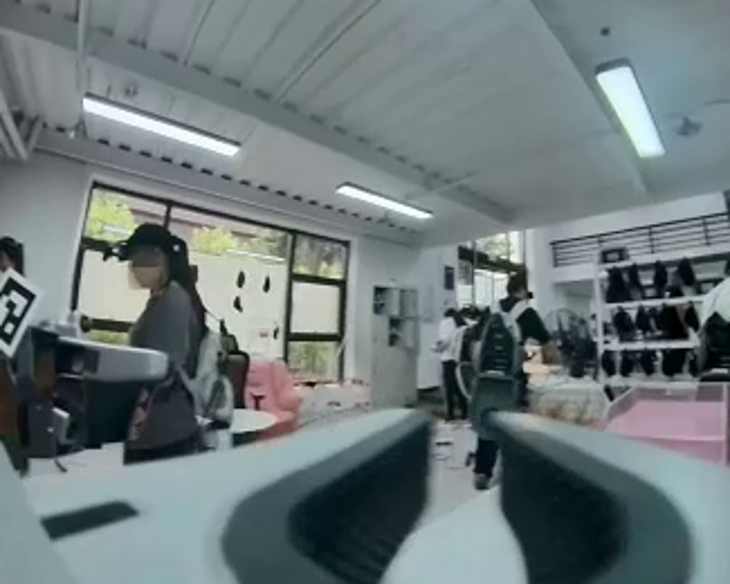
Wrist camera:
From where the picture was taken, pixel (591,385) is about 7 ft away.
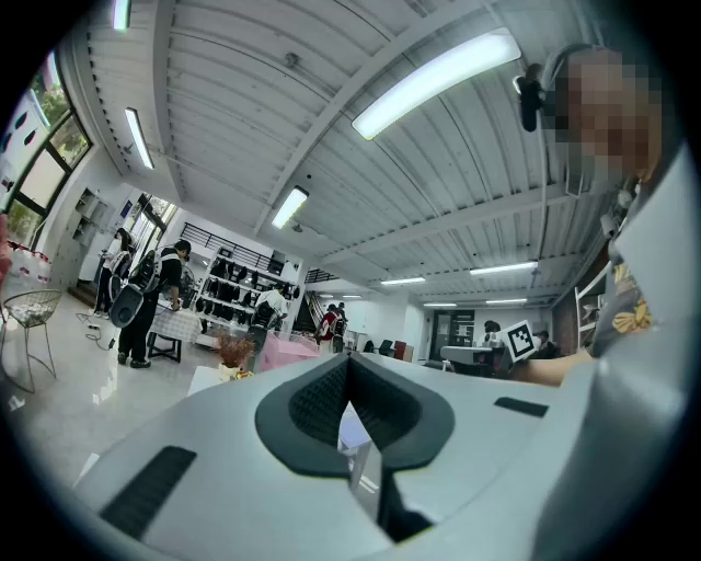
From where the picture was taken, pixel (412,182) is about 5 ft away.
